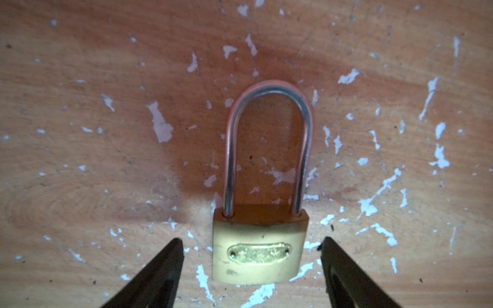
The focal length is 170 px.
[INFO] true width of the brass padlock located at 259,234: 46 mm
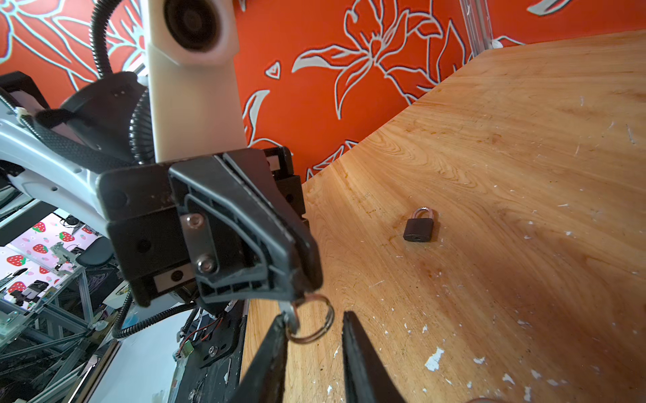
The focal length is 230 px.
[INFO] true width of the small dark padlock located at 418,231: 31 mm
